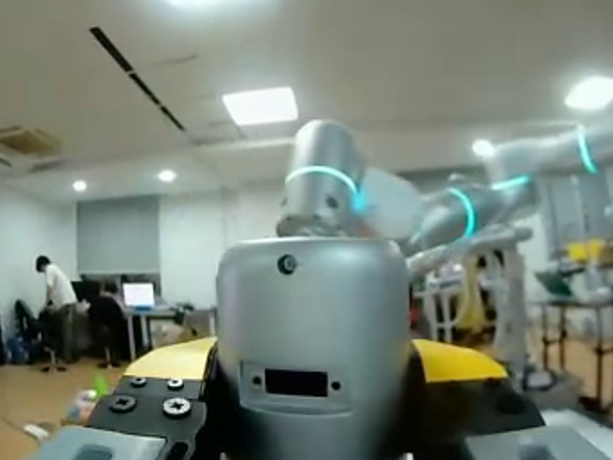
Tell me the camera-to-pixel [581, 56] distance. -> Close to 8.4 ft.
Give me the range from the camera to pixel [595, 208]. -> Estimated at 13.1 ft.
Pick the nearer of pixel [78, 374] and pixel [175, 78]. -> It looks like pixel [175, 78] is nearer.
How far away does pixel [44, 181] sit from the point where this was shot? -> Somewhere near 13.9 ft.
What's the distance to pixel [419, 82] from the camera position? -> It's 10.1 ft away.
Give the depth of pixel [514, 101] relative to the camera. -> The camera is 11.5 ft from pixel [514, 101].
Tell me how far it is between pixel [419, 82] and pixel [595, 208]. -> Somewhere around 10.4 ft.
